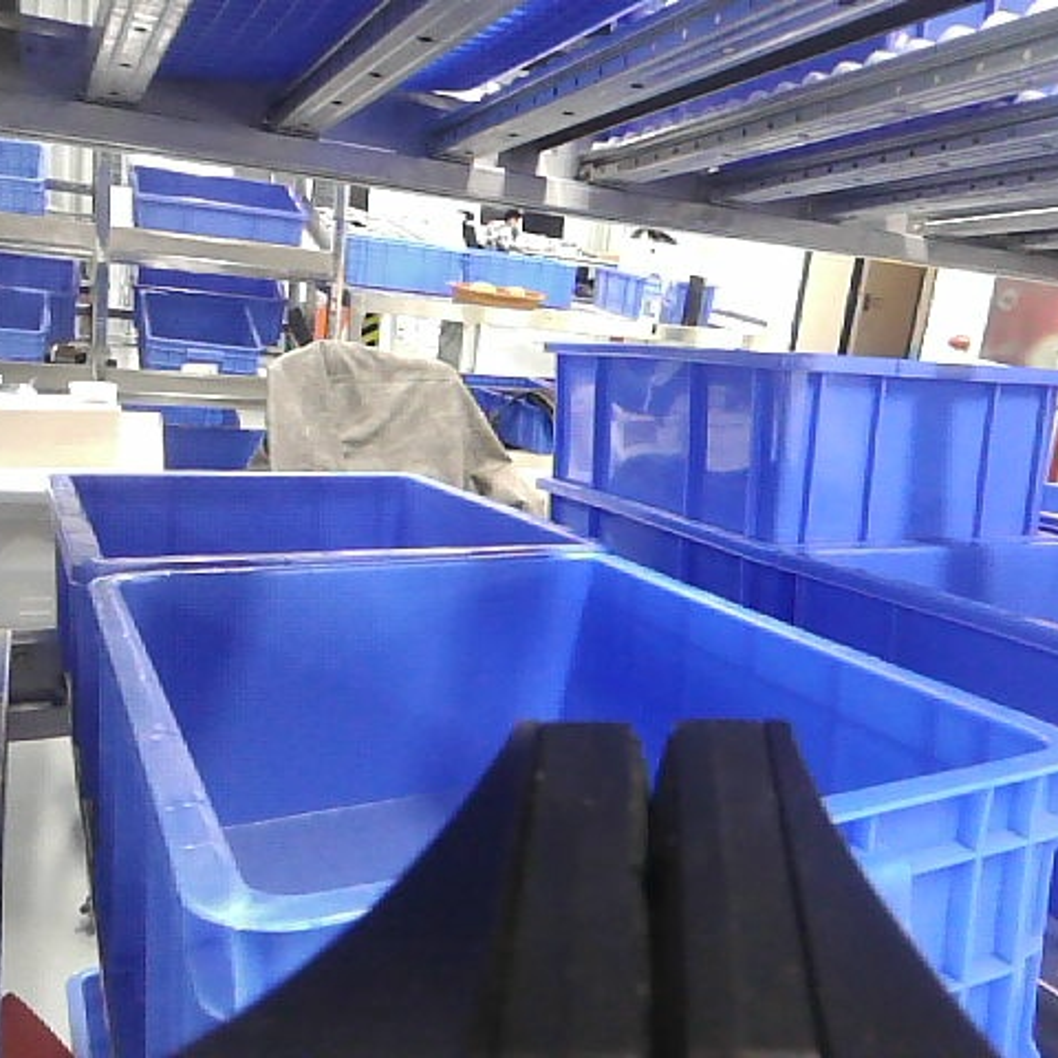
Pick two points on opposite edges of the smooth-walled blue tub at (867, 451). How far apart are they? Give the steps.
Physical size ≈ 48.2 cm
Edges: (558, 438), (1045, 460)
Size in the image = sqrt((1045 - 558)^2 + (460 - 438)^2) = 487 px
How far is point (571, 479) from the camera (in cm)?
114.1
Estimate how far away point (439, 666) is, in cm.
68.9
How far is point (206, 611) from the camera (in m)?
0.611
